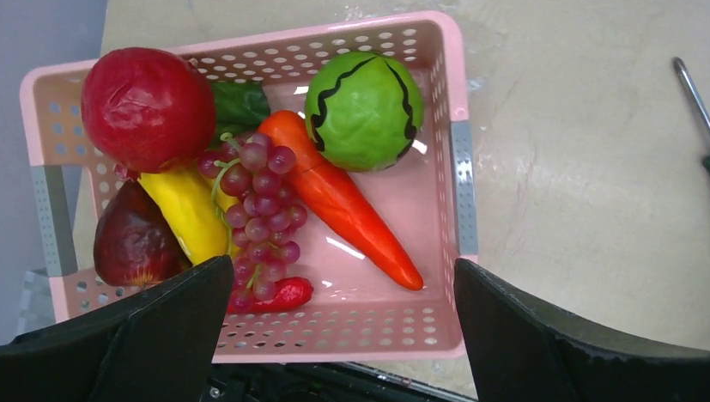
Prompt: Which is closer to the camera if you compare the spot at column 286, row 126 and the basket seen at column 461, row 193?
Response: basket seen at column 461, row 193

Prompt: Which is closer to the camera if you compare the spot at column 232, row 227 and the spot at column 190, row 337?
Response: spot at column 190, row 337

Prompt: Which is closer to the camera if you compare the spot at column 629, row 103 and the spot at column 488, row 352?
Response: spot at column 488, row 352

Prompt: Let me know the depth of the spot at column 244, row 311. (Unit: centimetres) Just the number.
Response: 31.4

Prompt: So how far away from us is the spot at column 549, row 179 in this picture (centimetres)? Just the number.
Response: 29.0

